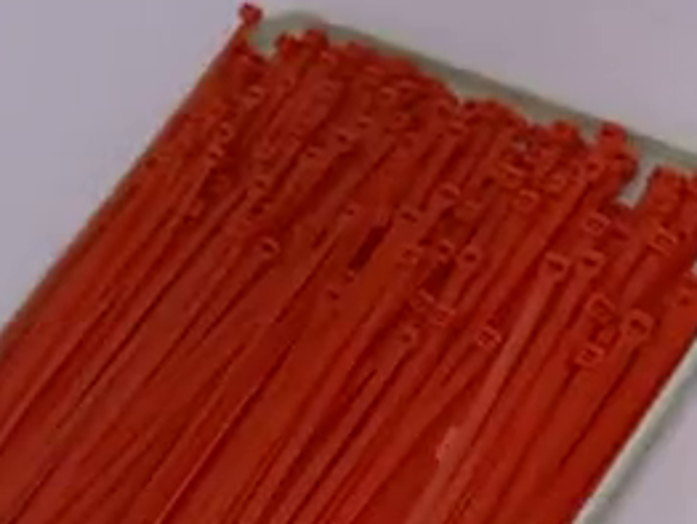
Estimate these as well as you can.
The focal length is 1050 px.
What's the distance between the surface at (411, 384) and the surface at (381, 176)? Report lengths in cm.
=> 9.4 cm
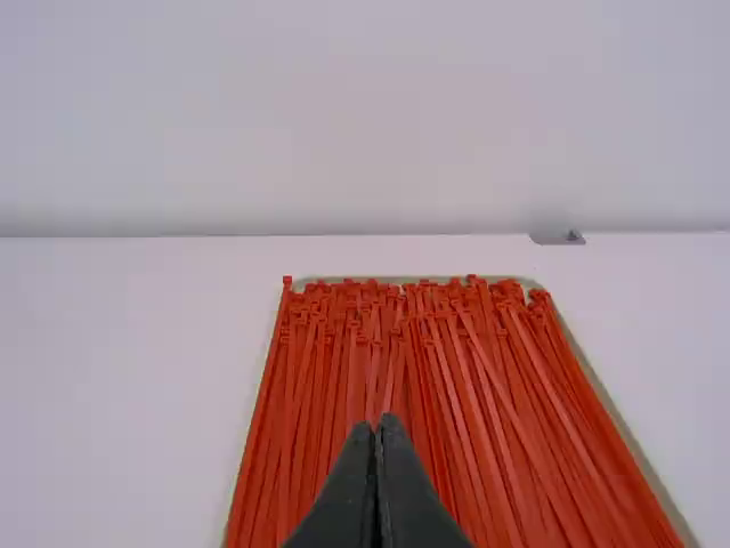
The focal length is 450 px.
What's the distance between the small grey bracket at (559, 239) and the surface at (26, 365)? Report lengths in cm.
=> 58.9 cm
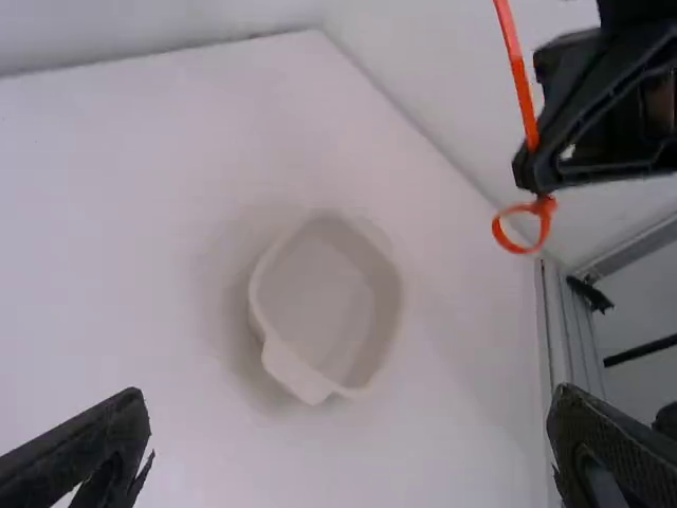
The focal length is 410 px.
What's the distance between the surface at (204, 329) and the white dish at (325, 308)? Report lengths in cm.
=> 12.6 cm
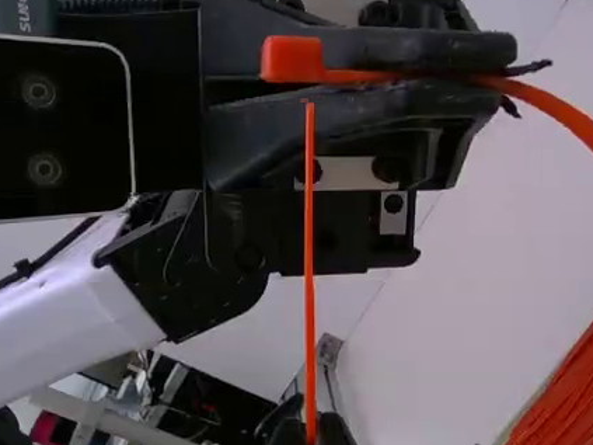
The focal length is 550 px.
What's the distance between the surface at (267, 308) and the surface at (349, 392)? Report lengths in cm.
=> 18.2 cm
